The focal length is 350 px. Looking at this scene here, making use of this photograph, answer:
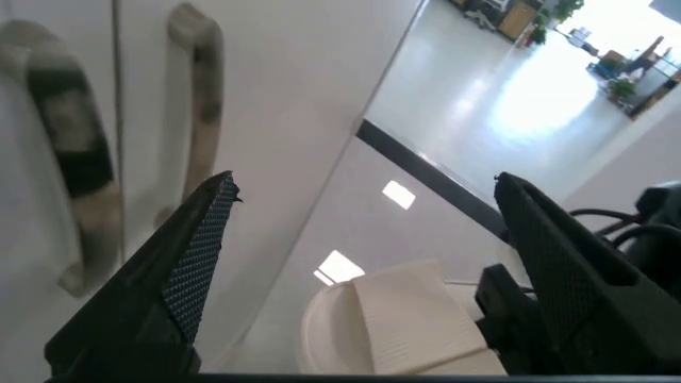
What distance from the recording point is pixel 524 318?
0.24 metres

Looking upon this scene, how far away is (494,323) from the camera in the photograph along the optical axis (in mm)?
259

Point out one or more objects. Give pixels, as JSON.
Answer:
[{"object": "glossy floor", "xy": [480, 96]}]

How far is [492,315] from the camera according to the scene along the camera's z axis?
264 mm
